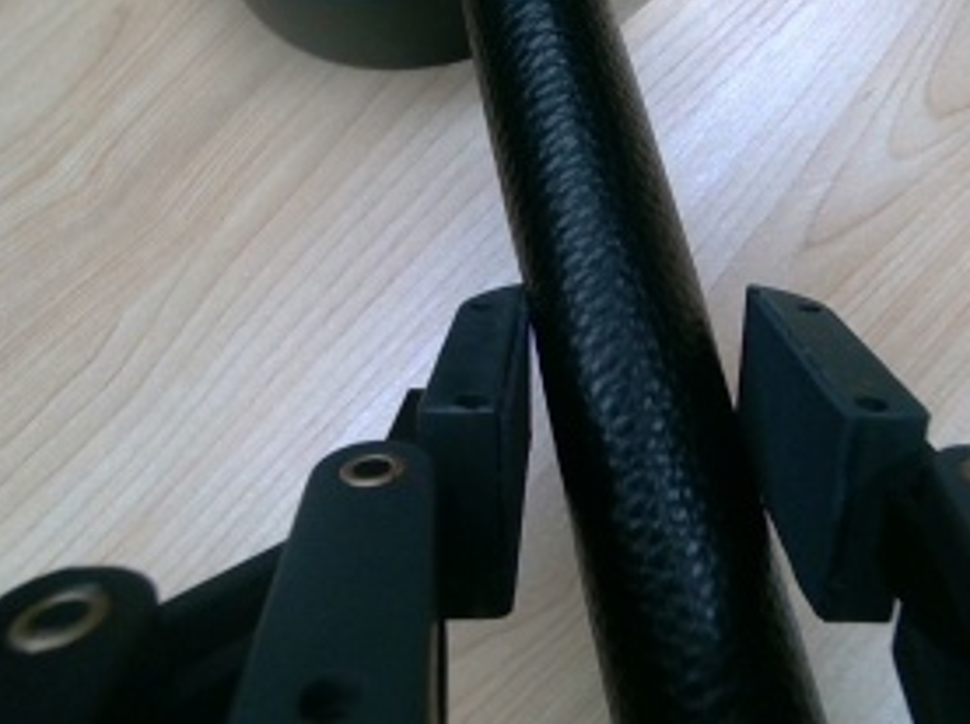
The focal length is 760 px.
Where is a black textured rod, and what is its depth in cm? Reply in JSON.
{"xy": [695, 631], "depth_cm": 8.1}
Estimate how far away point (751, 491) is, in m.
0.09
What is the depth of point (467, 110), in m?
0.21
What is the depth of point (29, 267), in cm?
22.6
